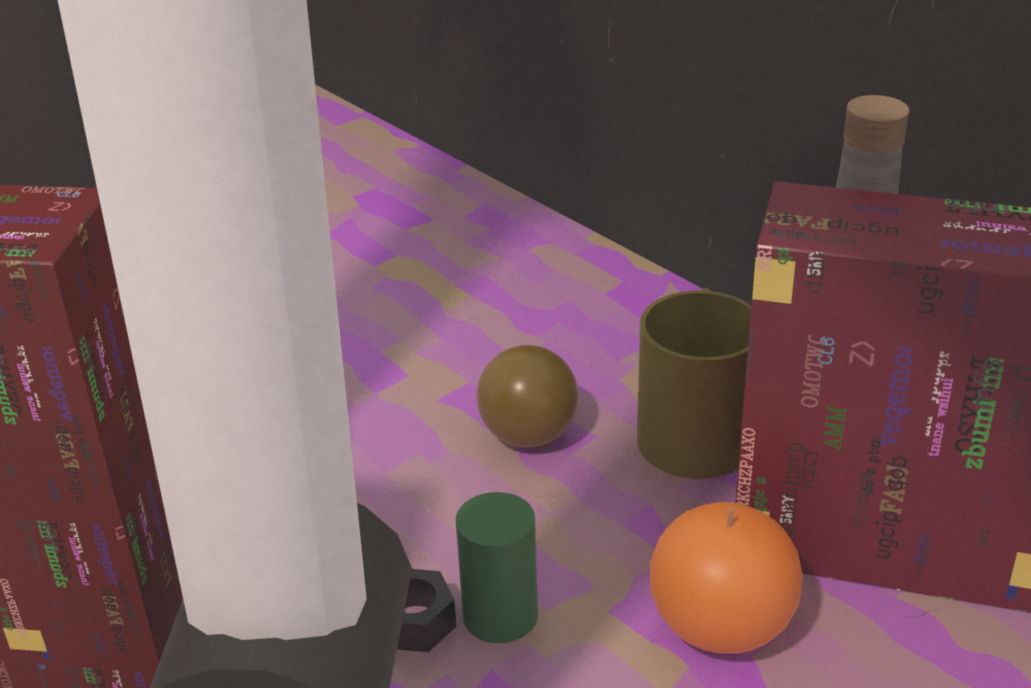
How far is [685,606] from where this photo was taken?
0.65 m

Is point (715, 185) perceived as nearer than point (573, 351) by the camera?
No

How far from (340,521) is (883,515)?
33.6 cm

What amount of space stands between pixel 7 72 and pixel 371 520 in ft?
0.77

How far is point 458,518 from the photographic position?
675 millimetres

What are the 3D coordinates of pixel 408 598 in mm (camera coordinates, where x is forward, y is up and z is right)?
(716, -135, -57)

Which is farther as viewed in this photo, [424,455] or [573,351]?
[573,351]

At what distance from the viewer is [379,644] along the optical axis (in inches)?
20.00

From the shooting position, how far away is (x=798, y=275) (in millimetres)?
628

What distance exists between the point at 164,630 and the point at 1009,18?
21.89 inches

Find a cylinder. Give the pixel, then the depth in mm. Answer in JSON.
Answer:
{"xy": [498, 566], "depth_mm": 666}

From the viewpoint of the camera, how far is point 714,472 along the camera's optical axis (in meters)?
0.80

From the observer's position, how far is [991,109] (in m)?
0.79

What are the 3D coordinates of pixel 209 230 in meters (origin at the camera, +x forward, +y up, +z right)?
(0.381, 0.032, -0.086)

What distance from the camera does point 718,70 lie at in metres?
0.95

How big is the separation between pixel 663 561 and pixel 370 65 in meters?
0.77

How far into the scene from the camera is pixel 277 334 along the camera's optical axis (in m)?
0.41

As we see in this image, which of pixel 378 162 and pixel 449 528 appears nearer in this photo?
pixel 449 528
